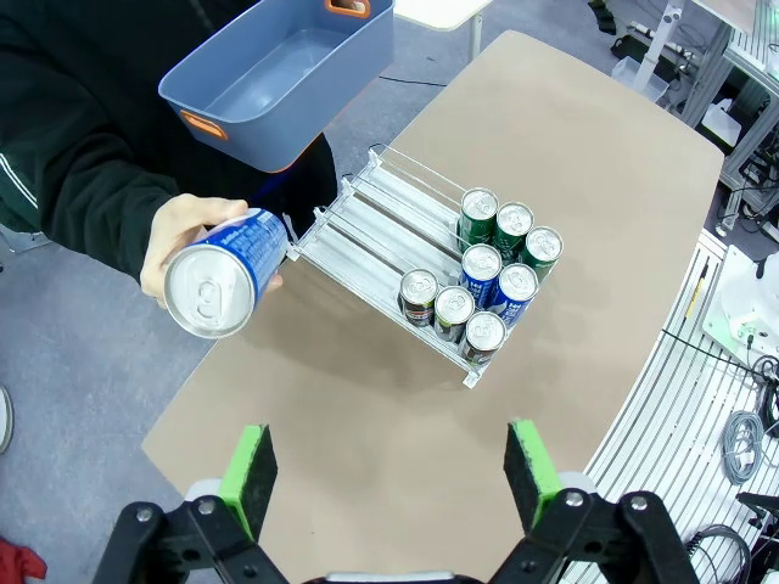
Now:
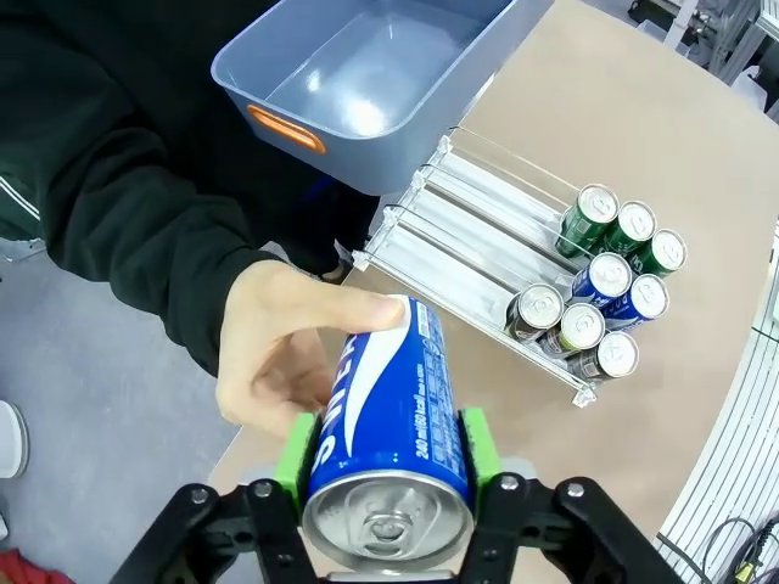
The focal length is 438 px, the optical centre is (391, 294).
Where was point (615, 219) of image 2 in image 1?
[493, 217]
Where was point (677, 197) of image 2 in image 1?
[588, 209]
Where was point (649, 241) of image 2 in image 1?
[524, 236]
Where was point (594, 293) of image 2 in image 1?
[467, 278]
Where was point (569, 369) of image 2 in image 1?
[458, 351]
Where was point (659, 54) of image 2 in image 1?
[592, 81]
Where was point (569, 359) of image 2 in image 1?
[458, 342]
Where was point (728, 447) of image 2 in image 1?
[647, 452]
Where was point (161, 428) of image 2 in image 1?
[136, 417]
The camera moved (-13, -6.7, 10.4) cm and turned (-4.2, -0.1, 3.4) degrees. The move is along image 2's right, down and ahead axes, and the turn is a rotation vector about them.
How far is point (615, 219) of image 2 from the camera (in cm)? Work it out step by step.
In image 1: (493, 217)
Lens distortion: too large to triangulate
Depth by eye ≈ 47.0 cm
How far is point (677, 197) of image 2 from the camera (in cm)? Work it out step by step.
In image 1: (588, 209)
Lens distortion: too large to triangulate
Depth by eye ≈ 60.8 cm
